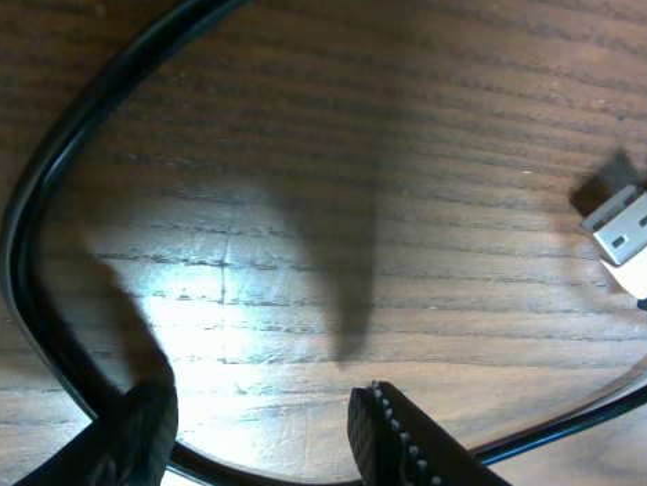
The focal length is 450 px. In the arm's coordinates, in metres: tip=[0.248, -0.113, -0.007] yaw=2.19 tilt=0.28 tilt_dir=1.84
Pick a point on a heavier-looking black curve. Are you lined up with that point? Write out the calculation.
Heavier-looking black curve: at (47, 326)
Where the gripper would land: (252, 383)
Error right in the image ≈ -0.037 m
Error up in the image ≈ 0.025 m
Image right, in the arm's axes = (cos(yaw), sin(yaw)) = (cos(2.19), sin(2.19)) = (-0.580, 0.814)
Image up, in the arm's axes = (-sin(yaw), cos(yaw)) = (-0.814, -0.580)
Move = error right · image right + error up · image up = -0.037 · (-0.580, 0.814) + 0.025 · (-0.814, -0.580) = (0.001, -0.045) m
Target = tip + move = (0.248, -0.113) + (0.001, -0.045) = (0.249, -0.158) m
Distance to move = √(0.001² + (-0.045)²) = 0.045 m
Lined up (within 0.02 m)? 0.045 ≥ 0.02, so no
